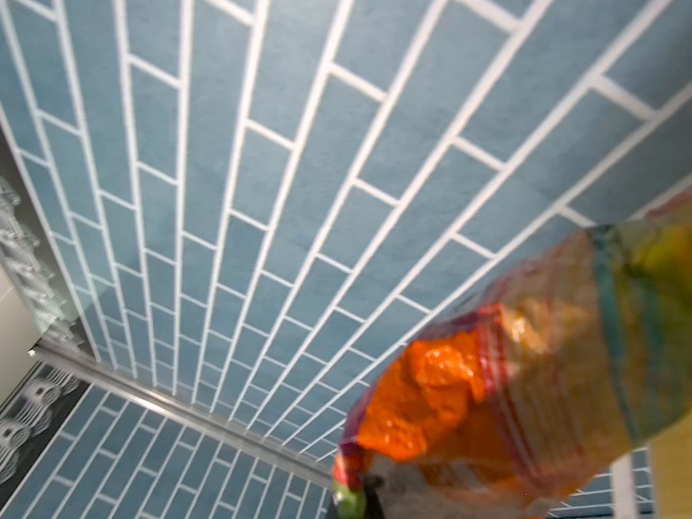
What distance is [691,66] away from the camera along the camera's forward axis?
0.622 feet

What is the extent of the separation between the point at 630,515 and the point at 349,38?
263mm

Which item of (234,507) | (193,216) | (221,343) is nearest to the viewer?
(193,216)

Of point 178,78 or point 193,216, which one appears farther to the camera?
point 193,216

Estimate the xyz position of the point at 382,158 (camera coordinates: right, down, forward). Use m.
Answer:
(0.025, -0.062, 0.271)

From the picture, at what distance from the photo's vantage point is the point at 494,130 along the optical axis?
0.24 m

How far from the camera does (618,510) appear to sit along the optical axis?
0.624 ft

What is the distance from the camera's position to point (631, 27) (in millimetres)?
186

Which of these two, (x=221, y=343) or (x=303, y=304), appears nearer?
(x=303, y=304)

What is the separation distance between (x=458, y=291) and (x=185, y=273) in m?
0.30

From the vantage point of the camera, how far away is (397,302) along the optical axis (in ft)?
1.25

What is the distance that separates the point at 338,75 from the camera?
24.1 centimetres

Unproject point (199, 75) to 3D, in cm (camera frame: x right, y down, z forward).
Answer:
(-9.4, -11.0, 26.7)

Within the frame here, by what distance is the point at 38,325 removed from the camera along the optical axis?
0.74 m

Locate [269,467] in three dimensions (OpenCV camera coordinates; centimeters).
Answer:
(-16.5, 42.3, 85.8)

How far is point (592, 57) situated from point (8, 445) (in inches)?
38.38

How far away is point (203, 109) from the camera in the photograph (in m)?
0.28

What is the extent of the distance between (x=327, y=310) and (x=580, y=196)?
25.5cm

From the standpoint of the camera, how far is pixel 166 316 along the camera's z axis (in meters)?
0.55

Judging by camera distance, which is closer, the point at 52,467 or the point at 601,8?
the point at 601,8

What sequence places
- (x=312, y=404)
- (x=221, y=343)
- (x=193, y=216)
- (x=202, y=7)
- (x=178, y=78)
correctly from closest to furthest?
(x=202, y=7)
(x=178, y=78)
(x=193, y=216)
(x=221, y=343)
(x=312, y=404)

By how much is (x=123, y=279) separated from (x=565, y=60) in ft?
1.65

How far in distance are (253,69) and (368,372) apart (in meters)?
0.36
